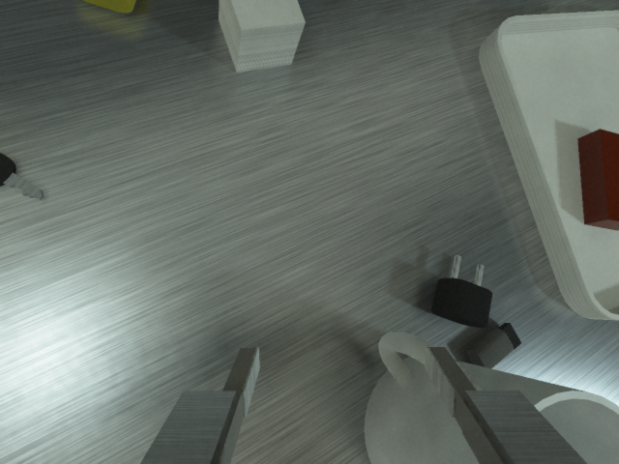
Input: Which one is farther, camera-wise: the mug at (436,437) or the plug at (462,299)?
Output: The plug
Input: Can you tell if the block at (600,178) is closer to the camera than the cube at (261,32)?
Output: Nope
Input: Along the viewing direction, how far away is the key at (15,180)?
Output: 19.5 cm
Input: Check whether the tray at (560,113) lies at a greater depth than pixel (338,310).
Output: Yep
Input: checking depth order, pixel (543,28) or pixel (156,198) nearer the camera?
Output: Pixel (156,198)
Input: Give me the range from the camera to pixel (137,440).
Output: 19.0 cm
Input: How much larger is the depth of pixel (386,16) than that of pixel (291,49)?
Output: 4.8 cm
